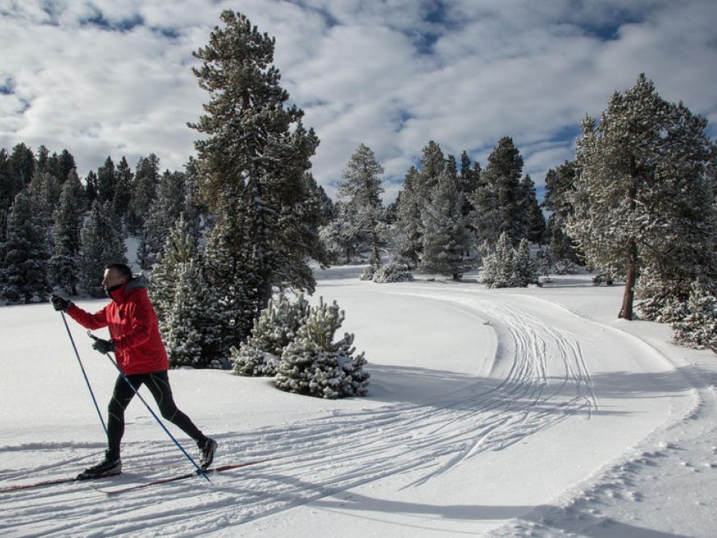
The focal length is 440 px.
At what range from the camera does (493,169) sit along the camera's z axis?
50.4m

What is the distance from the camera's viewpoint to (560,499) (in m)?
4.56

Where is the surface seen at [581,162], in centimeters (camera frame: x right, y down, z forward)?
(1181, -567, 2356)

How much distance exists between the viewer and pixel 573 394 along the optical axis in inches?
443

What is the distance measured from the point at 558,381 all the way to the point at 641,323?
39.5ft

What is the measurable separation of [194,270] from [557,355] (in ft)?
41.6

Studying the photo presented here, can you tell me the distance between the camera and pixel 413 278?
46.7m

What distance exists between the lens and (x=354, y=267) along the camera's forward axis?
205 ft

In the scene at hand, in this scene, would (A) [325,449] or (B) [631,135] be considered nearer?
(A) [325,449]

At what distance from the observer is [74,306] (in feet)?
16.4

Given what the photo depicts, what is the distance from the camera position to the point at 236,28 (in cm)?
1602

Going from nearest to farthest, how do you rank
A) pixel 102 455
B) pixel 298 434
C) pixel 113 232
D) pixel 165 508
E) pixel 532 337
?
1. pixel 165 508
2. pixel 102 455
3. pixel 298 434
4. pixel 532 337
5. pixel 113 232

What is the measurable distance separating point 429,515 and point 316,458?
6.20 ft

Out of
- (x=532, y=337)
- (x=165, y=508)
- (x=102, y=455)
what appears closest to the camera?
(x=165, y=508)

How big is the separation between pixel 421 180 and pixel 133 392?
54.3 metres

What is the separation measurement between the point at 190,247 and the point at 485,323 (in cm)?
1433

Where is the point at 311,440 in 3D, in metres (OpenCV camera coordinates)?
(-0.70, 2.52, 6.53)

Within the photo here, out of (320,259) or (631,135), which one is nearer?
(320,259)

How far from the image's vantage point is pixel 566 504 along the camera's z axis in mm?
4415

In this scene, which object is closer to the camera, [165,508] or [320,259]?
[165,508]

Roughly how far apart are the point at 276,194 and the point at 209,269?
11.4ft

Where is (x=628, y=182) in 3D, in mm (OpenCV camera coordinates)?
(12872, -4101, 21141)

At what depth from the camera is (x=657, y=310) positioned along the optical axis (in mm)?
22397
